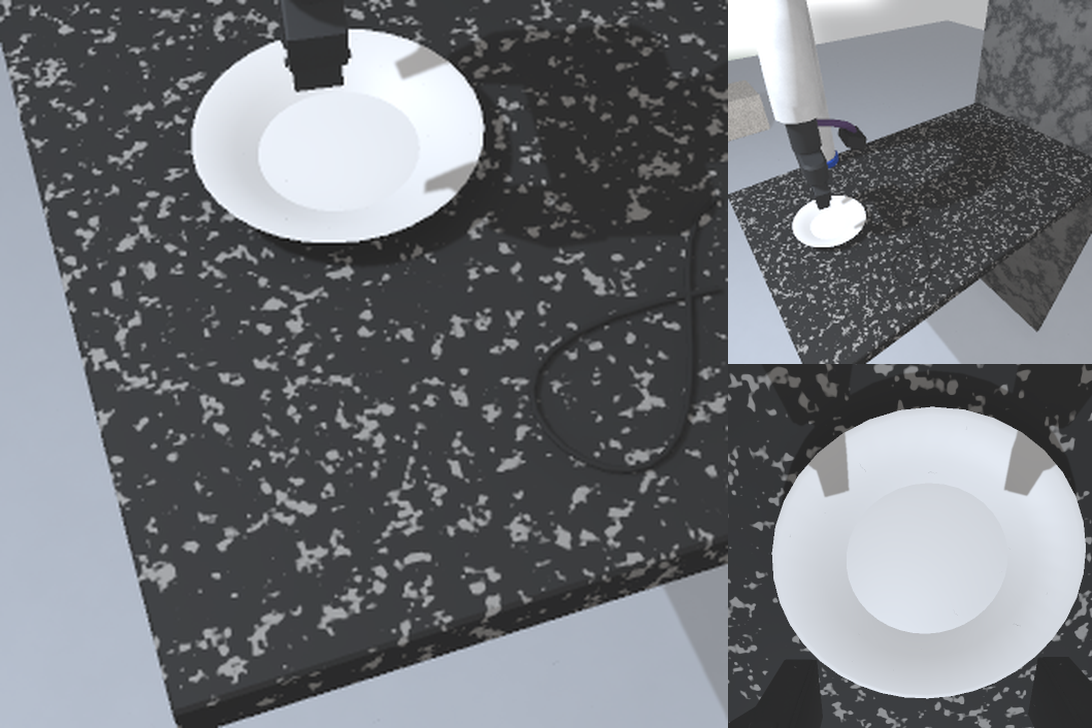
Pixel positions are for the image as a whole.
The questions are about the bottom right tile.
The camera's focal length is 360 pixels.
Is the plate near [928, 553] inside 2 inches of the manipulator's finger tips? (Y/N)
N
